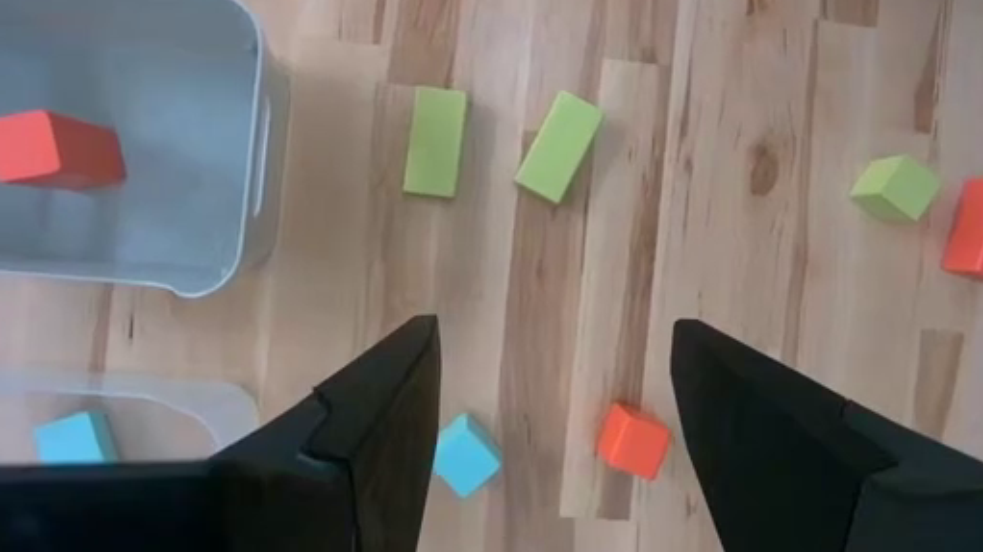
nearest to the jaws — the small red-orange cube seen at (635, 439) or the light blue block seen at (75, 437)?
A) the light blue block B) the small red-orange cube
B) the small red-orange cube
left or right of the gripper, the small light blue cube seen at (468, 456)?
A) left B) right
A) left
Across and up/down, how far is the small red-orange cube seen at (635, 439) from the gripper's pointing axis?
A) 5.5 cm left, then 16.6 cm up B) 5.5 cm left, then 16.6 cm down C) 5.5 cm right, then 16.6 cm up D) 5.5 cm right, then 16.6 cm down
D) 5.5 cm right, then 16.6 cm down
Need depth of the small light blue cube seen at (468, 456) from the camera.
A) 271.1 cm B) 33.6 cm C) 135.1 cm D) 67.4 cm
B) 33.6 cm
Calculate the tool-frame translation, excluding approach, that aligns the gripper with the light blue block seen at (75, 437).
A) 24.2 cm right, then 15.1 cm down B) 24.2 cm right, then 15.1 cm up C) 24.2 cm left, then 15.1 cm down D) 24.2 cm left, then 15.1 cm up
C) 24.2 cm left, then 15.1 cm down
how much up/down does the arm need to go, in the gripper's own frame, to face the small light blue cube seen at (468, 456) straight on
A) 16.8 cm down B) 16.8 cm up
A) 16.8 cm down
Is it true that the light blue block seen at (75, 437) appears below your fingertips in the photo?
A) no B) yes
B) yes
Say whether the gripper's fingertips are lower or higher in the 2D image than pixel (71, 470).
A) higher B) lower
A) higher
